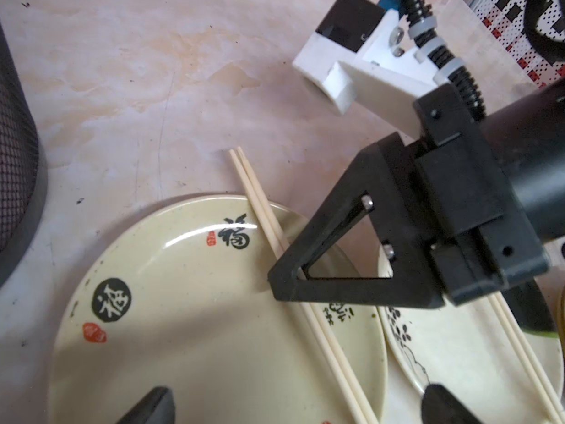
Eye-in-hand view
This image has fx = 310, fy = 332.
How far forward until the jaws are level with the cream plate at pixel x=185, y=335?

0.047m.

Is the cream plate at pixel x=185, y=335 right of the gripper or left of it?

Left.

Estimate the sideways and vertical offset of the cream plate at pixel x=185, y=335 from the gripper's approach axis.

0.053m left, 0.022m down.

